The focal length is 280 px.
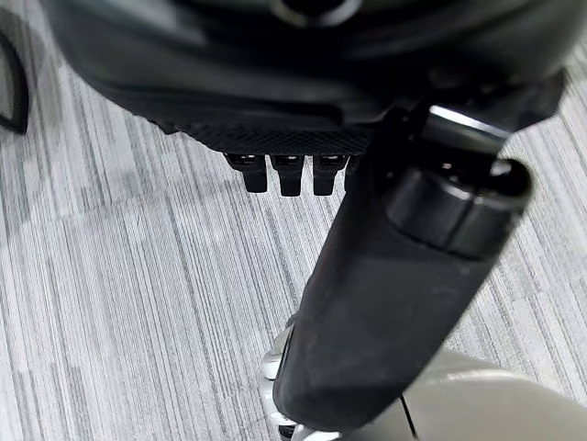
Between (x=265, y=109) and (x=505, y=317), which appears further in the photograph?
(x=505, y=317)

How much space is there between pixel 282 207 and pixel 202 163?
22.3 cm

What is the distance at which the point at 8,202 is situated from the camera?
647mm

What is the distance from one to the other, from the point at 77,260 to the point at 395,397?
2.546 ft

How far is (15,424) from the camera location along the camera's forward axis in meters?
0.57

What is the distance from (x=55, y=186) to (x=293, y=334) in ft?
2.73

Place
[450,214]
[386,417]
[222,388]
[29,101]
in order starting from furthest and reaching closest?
[29,101] > [222,388] > [386,417] > [450,214]

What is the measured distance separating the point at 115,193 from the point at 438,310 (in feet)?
2.54

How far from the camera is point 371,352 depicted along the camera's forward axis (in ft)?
0.23

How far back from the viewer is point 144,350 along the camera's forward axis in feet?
1.97

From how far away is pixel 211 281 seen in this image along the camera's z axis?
24.61 inches

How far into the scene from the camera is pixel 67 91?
69.6 centimetres

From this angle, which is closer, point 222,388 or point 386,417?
point 386,417

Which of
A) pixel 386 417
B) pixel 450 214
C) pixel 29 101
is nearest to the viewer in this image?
pixel 450 214

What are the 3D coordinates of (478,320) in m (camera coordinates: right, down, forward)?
(0.381, 0.196, 0.628)

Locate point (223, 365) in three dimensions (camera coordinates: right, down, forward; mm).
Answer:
(-181, 283, 597)

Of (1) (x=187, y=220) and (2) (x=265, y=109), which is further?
(1) (x=187, y=220)

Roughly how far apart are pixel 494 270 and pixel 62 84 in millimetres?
1153

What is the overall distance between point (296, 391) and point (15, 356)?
83.9cm

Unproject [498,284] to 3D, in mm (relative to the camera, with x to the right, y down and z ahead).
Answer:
(436, 119, 643)

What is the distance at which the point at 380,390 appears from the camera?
0.251 ft

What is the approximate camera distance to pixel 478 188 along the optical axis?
0.154 ft

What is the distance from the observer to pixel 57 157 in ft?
2.19
